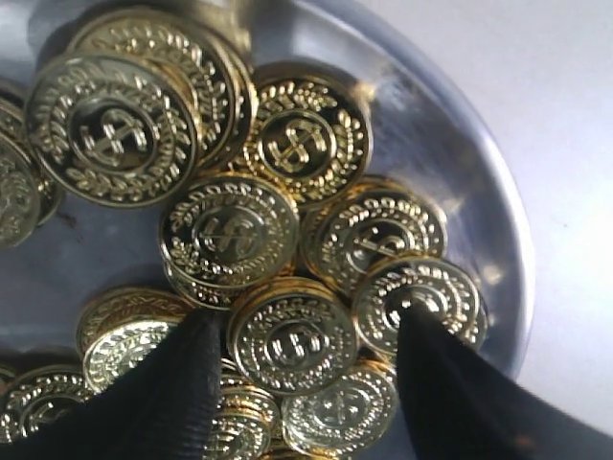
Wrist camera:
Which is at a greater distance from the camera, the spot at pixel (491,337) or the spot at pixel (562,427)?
The spot at pixel (491,337) lies farther out.
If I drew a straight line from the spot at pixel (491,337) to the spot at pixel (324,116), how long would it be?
Somewhere around 10.1 cm.
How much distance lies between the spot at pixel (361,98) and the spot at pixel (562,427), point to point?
About 7.6 cm apart.
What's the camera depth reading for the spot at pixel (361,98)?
Around 11.1 cm.
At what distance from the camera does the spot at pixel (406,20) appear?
The depth is 11.0 cm.
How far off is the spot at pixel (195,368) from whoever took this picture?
Its depth is about 9.6 cm.
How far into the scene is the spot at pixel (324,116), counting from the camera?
It's roughly 10.8 cm from the lens.
